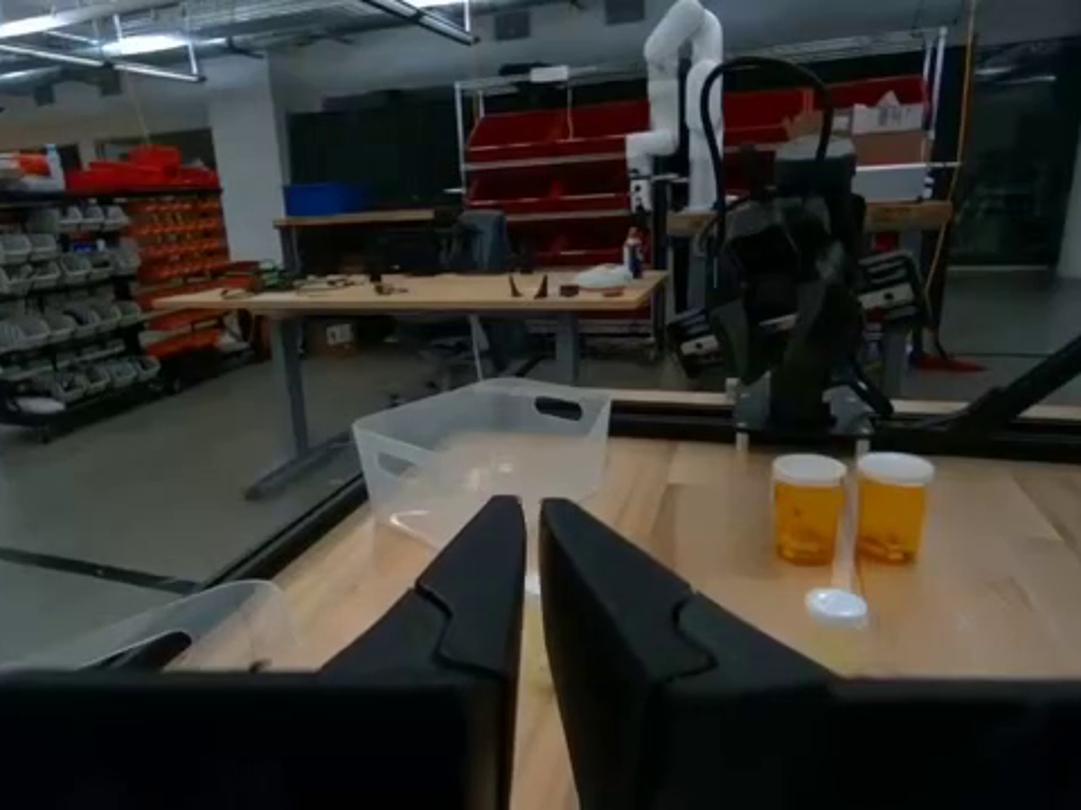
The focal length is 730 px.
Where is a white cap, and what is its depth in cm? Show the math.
Location: (838, 608)
Edges: (807, 608), (868, 608)
Size in the image = 868 - 807 = 61 px
True size ~ 3.6 cm
Distance = focal length * true size / size in the image = 730 * 3.6 / 61 = 43.1 cm
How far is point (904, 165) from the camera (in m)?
2.348
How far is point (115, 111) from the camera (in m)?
5.848
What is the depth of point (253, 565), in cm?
51.9
